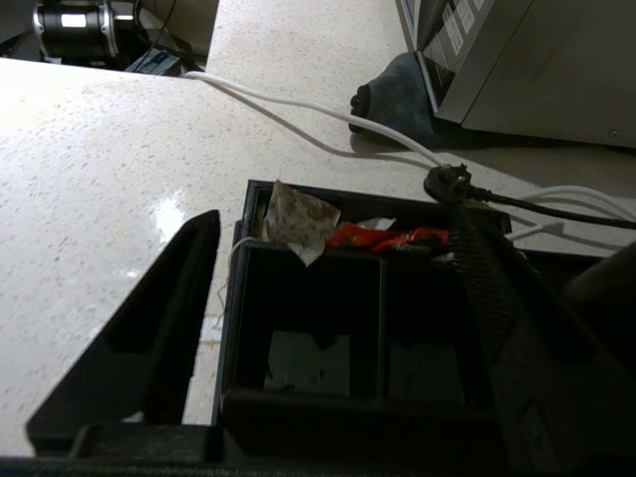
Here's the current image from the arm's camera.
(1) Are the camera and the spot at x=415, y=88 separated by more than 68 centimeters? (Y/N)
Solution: N
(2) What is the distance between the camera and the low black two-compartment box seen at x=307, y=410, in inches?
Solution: I'd say 8.2 inches.
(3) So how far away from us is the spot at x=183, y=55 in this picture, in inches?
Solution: Approximately 52.7 inches.
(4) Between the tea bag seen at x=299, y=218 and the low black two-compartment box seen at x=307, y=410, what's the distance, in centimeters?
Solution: Looks like 9.8 centimeters.
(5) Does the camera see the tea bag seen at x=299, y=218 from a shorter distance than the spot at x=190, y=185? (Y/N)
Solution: Y
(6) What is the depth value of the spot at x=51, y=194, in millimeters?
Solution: About 324 millimeters from the camera.
